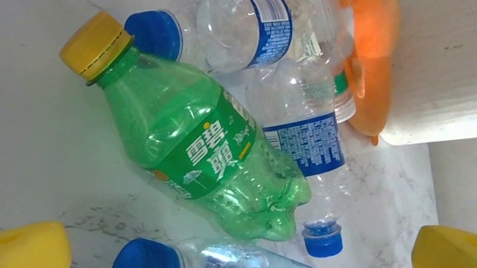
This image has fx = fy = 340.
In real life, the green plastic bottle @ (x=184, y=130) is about fifteen centimetres long.
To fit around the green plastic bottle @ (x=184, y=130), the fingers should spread five centimetres.
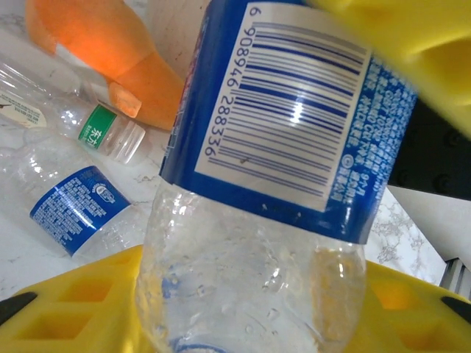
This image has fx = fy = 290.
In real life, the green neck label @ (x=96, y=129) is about four centimetres long.
